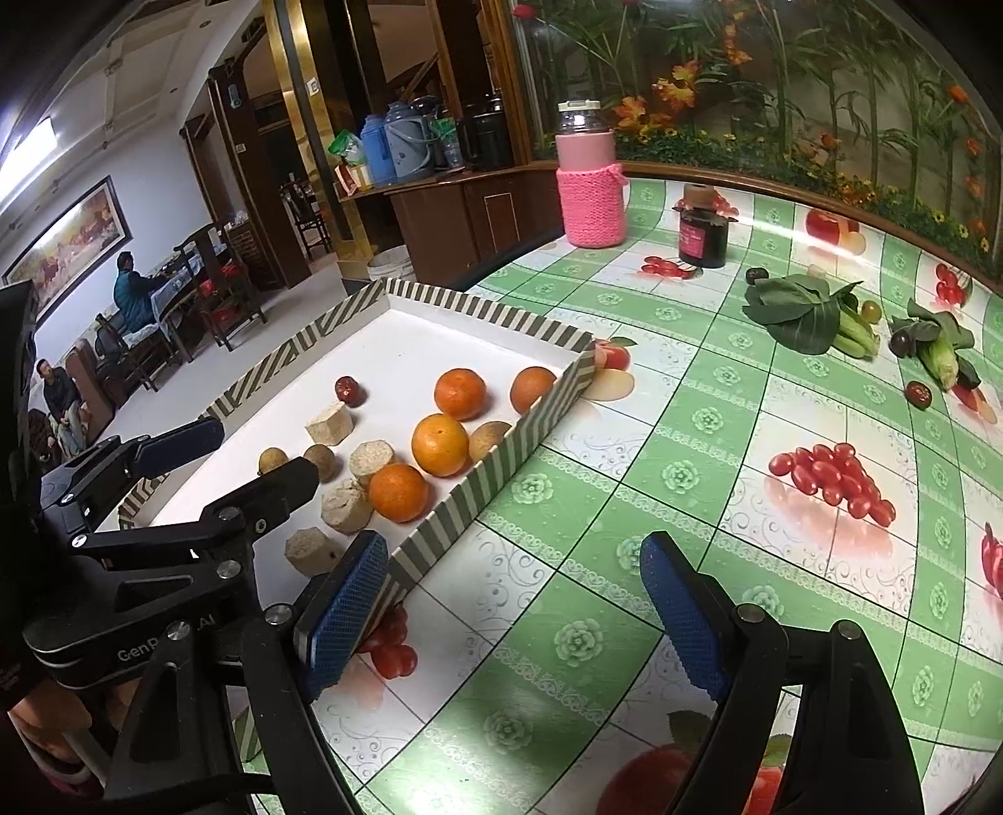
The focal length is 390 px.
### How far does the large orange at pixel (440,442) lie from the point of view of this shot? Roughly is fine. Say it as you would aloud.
eight inches

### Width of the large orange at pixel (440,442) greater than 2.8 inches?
nope

